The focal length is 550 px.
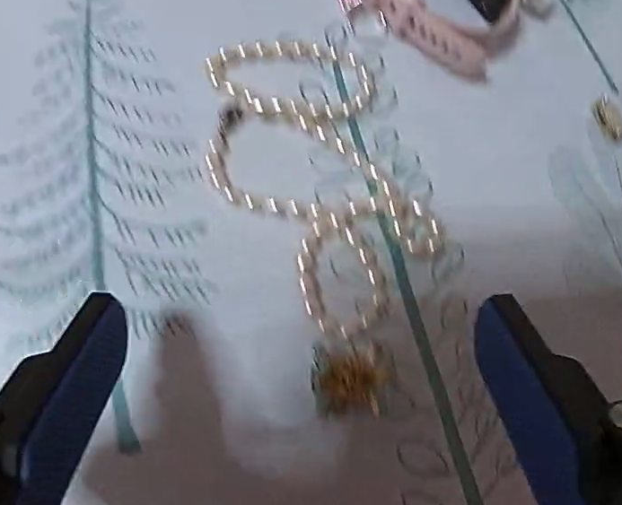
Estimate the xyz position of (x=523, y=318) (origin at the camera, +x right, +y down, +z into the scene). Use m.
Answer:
(0.043, 0.015, 0.106)

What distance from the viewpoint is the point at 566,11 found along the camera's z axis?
0.23 m

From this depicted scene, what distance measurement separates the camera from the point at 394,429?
14.6 centimetres

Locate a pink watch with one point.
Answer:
(442, 0)

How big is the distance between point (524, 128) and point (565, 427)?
0.467ft

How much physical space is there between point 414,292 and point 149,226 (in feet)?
0.26

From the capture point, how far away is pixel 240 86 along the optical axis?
0.17 m

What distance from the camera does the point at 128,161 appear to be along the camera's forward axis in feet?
0.51

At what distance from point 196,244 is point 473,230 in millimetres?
86

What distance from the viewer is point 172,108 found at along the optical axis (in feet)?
0.54

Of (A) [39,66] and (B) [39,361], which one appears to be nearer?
(B) [39,361]

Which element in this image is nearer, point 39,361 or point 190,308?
point 39,361

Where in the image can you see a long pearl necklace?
(307, 161)

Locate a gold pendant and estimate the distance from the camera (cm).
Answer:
[352, 381], 14.8 cm

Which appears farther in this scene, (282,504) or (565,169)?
(565,169)

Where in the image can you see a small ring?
[609,118]

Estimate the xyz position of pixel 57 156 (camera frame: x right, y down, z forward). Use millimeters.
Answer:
(-76, -27, 152)

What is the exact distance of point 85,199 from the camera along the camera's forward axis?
0.491 ft

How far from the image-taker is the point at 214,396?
0.14 meters

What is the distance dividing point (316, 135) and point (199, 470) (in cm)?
10.6

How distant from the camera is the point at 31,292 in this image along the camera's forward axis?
0.451 feet
